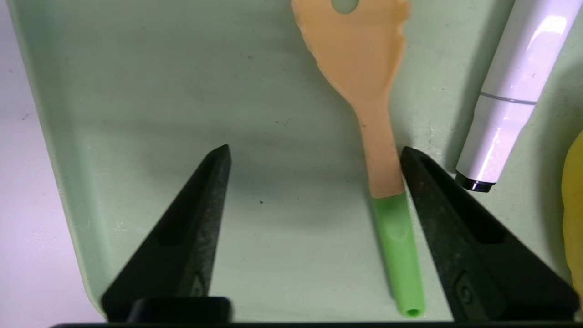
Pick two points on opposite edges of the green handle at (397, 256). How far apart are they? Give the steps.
True size ≈ 1.5 cm
Edges: (383, 259), (416, 253)
Size in pixels = √((416 - 383)² + (259 - 253)²) = 34 px
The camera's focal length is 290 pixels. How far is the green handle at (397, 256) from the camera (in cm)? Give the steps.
Distance from the camera = focal length × true size / size in pixels = 290 × 1.5 / 34 = 12.8 cm
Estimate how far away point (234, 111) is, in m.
0.12
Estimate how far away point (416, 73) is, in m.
0.11
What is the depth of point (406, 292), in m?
0.14
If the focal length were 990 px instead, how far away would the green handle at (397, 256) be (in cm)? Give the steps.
Distance from the camera = focal length × true size / size in pixels = 990 × 1.5 / 34 = 43.7 cm
